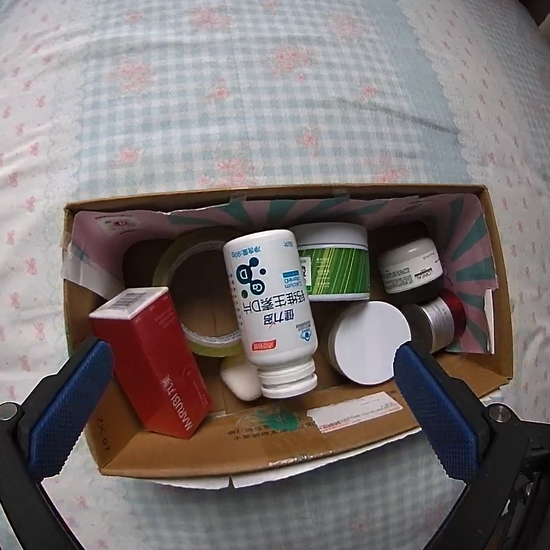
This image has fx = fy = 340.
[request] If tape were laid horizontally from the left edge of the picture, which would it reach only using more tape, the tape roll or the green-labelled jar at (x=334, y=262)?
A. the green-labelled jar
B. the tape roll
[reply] A
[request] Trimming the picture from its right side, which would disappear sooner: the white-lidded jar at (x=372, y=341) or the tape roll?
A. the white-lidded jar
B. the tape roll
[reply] A
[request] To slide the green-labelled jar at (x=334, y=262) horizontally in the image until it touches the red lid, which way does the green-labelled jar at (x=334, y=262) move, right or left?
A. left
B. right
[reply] B
